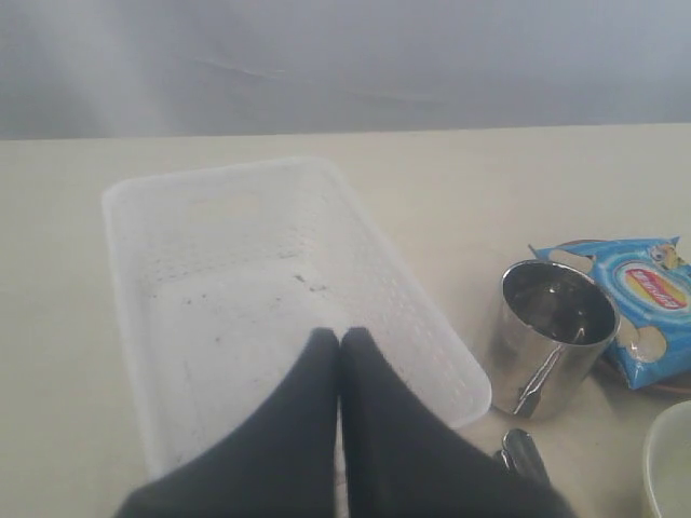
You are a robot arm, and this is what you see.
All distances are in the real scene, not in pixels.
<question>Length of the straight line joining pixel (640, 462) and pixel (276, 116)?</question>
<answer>67.5 cm</answer>
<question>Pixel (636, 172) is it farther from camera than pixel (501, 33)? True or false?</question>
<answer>false</answer>
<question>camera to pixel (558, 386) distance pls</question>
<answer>30.9 cm</answer>
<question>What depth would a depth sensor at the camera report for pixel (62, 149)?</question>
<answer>52.2 cm</answer>
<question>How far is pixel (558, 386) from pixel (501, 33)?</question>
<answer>62.1 cm</answer>
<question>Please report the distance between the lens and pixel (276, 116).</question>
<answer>83.2 cm</answer>
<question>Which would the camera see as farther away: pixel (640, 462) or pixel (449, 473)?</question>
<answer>pixel (640, 462)</answer>
